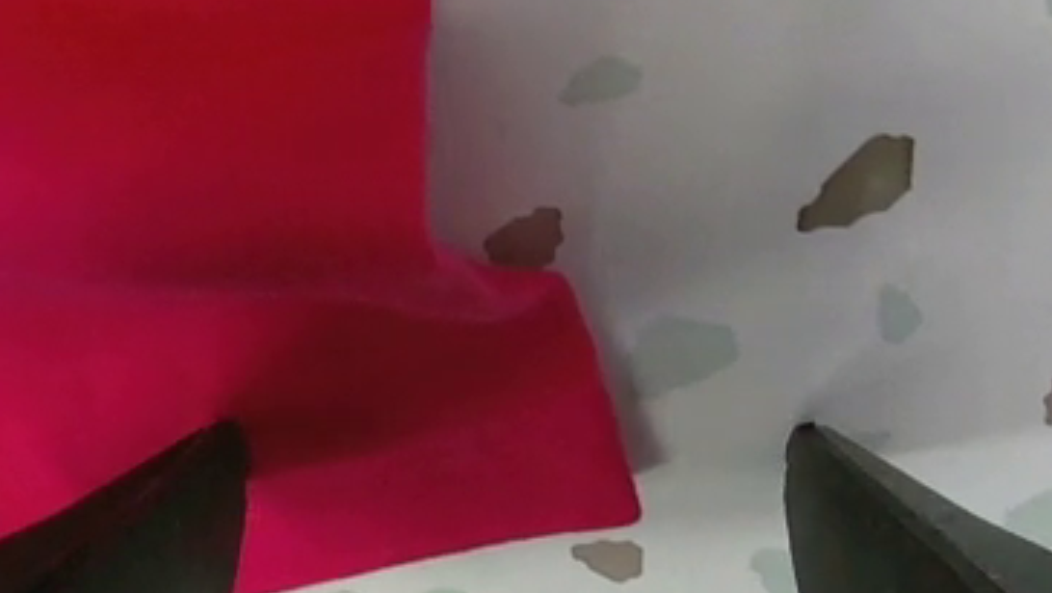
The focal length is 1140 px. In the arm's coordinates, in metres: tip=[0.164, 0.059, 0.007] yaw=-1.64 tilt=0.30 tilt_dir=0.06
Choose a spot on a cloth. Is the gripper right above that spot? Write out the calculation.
Cloth: at (1, 53)
Going straight down, the gripper lands at: (512, 455)
Error right in the picture: about -0.052 m
Error up in the picture: about 0.056 m
Picture right, in the arm's axes = (cos(yaw), sin(yaw)) = (cos(-1.64), sin(-1.64)) = (-0.069, -0.998)
Picture up, in the arm's axes = (-sin(yaw), cos(yaw)) = (0.998, -0.069)
Move = error right * picture right + error up * picture up = -0.052 * (-0.069, -0.998) + 0.056 * (0.998, -0.069) = (0.059, 0.048) m
New position = tip + move = (0.164, 0.059) + (0.059, 0.048) = (0.223, 0.107) m
Length of the move = sqrt(0.059^2 + 0.048^2) = 0.076 m
Lined up (within 0.02 m)? 0.076 >= 0.02, so no
